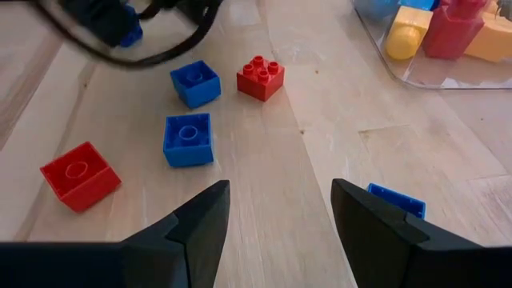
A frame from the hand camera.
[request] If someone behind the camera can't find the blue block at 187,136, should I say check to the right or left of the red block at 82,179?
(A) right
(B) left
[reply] (A) right
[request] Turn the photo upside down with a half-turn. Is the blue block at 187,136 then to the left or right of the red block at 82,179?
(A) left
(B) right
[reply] (A) left
